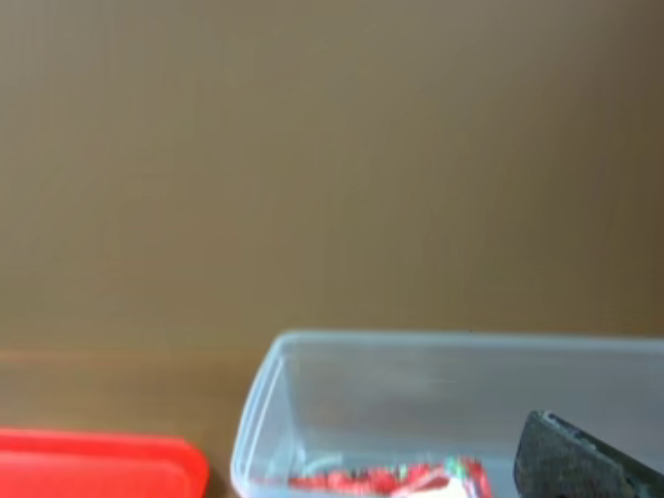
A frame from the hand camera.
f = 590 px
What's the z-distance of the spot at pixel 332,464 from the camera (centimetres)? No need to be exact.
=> Around 46 centimetres.
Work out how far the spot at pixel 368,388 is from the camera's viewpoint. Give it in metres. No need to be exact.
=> It's about 0.46 metres away.
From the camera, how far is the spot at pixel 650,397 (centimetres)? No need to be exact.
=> 44 centimetres from the camera.
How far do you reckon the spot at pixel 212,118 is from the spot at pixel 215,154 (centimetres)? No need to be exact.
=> That's roughly 4 centimetres.
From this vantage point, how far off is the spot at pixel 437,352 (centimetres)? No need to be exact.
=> Roughly 44 centimetres.
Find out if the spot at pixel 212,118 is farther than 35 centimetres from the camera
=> Yes
